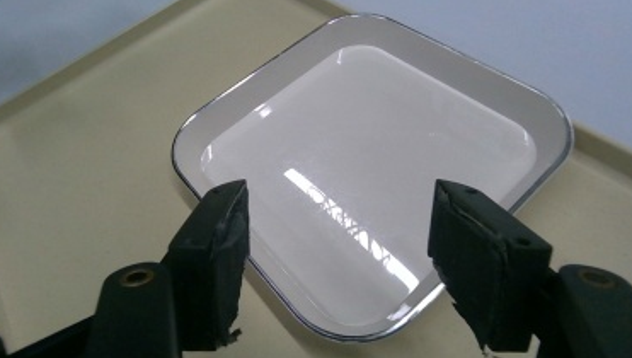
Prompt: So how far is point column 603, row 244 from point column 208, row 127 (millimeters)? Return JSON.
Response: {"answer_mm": 203}

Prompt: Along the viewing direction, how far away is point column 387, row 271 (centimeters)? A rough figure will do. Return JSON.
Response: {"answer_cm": 16}

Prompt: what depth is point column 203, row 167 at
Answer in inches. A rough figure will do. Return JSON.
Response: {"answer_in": 8}

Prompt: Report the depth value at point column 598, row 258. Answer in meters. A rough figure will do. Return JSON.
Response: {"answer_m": 0.15}

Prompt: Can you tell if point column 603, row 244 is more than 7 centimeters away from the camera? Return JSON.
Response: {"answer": true}

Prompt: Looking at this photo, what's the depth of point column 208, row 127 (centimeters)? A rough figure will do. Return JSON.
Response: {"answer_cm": 22}

